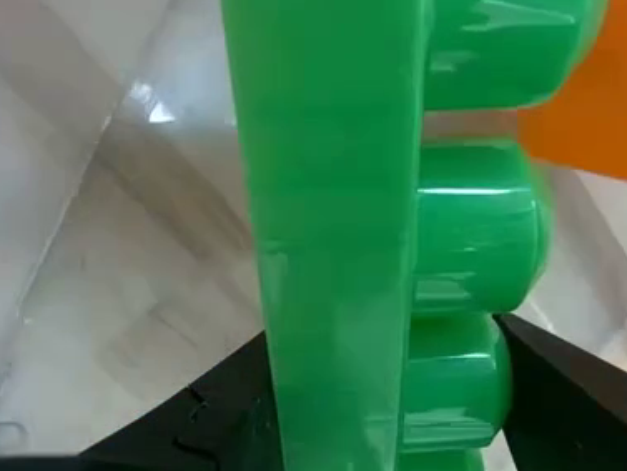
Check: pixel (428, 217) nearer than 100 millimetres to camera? yes
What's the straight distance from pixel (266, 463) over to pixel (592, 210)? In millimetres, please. 110
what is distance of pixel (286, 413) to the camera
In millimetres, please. 74
